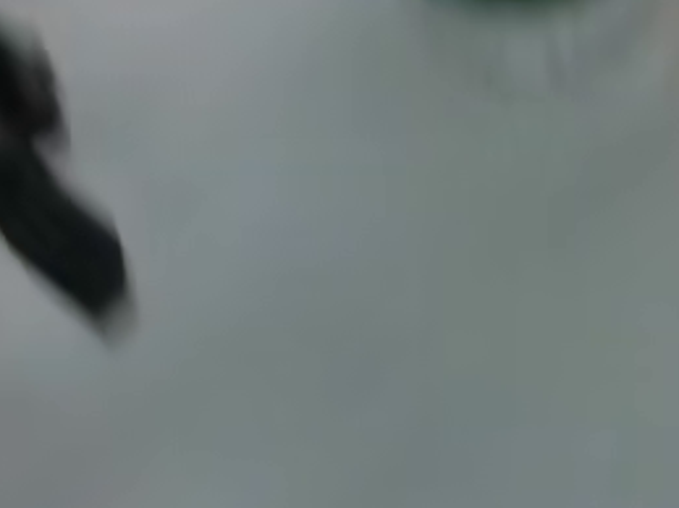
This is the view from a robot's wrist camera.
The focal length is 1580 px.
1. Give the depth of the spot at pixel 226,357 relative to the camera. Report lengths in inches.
14.5 inches
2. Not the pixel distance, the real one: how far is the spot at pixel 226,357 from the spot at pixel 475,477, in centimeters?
6.7 centimeters
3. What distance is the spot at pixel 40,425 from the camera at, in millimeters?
368 millimeters
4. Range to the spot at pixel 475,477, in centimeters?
33.9 centimeters
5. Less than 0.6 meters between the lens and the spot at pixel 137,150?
Yes
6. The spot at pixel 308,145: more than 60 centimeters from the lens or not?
No
